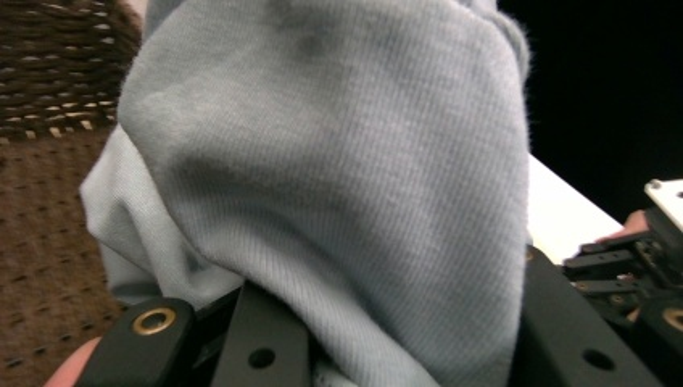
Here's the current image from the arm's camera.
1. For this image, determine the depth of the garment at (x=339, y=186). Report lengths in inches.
2.3
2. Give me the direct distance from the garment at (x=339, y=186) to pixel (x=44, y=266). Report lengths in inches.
10.7
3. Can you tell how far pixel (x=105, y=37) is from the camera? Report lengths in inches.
11.2
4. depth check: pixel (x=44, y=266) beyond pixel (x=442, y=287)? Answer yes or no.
yes
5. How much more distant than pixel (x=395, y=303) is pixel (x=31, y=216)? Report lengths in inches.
7.4
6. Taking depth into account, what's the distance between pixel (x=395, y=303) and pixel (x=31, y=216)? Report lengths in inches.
11.8
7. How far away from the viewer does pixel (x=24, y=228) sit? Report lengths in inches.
9.6
